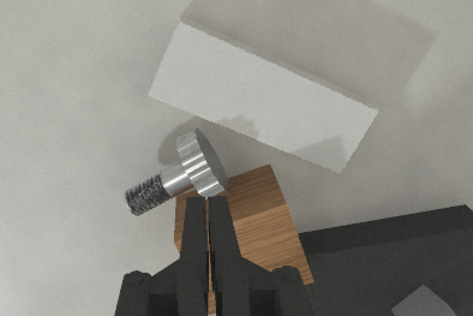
Operator: remaining gripper advance to the box located at (387, 275)? A rough figure will do. Tell me briefly.
Robot: Around 99 mm to go.
Operator: Lining up with the box located at (387, 275) — what's the left/right and up/down move for the gripper? A rough figure will do. Tell me briefly.
Robot: You'd go 137 mm right and 126 mm down.
Operator: In this wrist-cam shot, is the bolt located at (175, 177) on the left or the right side of the fingers? Tell me briefly.
Robot: Pretty sure it's left.
Operator: Is the pointing axis of your fingers within 20 mm of the block located at (260, 96)?
Robot: No.
